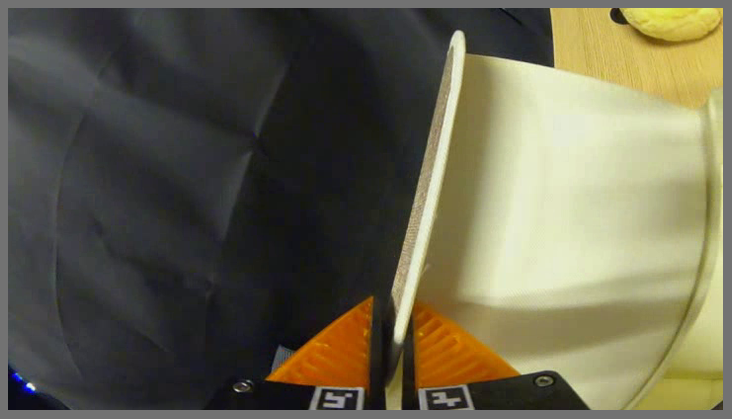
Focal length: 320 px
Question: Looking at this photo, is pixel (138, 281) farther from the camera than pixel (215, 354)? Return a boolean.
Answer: False

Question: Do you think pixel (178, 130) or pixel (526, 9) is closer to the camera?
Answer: pixel (178, 130)

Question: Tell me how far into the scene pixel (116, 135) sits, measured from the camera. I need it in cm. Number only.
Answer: 48.4

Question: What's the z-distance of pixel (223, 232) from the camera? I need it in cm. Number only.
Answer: 60.8

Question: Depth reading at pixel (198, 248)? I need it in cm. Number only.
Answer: 59.0

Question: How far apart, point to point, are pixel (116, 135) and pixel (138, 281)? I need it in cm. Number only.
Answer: 33.4

